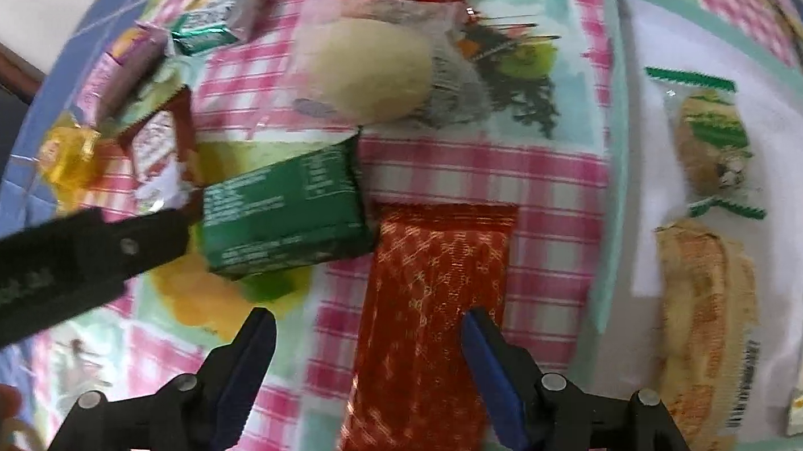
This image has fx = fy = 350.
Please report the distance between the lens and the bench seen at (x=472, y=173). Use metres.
About 0.149 metres
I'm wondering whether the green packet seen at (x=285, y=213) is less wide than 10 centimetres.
Yes
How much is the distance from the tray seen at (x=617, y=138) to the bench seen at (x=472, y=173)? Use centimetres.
About 7.0 centimetres
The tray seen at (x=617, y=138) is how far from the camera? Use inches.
About 4.8 inches
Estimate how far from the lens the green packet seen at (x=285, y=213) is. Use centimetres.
About 13.8 centimetres
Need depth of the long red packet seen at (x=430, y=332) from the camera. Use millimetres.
About 123 millimetres
